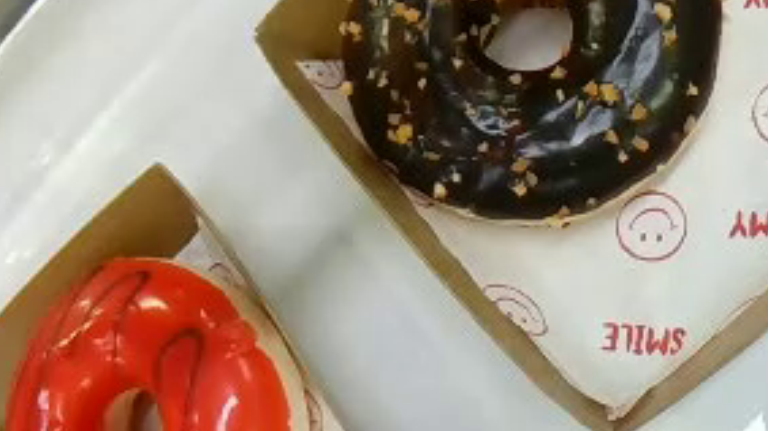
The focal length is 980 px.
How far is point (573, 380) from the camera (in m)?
0.234
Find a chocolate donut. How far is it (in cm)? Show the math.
Pixel: (487, 136)
Opposite edges: (343, 37), (717, 37)
Size in pixels = 717 − 343 = 374 px
Real size ≈ 8.9 cm
Distance = focal length × real size / size in pixels = 980 × 8.9 / 374 = 23.3 cm
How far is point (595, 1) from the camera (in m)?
0.222
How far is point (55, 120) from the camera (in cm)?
26.9
